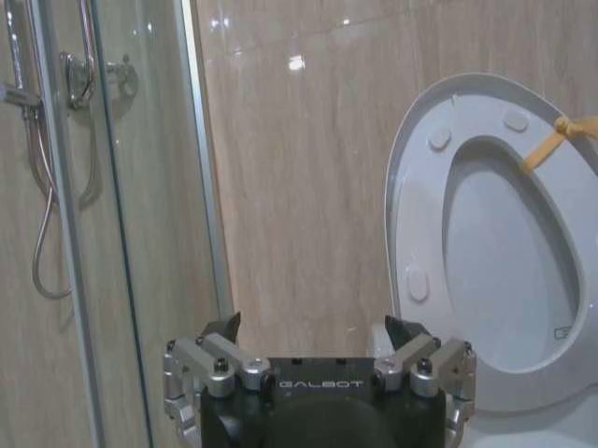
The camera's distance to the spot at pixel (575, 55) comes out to 77.9 centimeters.
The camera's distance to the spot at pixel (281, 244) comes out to 85.3 centimeters.
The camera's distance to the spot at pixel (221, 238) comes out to 87.6 centimeters.
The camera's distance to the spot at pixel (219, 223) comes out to 87.2 centimeters.
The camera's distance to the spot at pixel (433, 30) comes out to 81.9 centimeters.
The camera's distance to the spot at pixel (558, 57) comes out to 78.3 centimeters.
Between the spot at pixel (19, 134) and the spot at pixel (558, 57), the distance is 148.9 centimeters.
